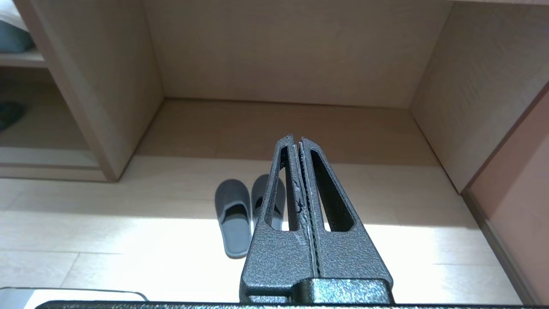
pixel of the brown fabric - not in view
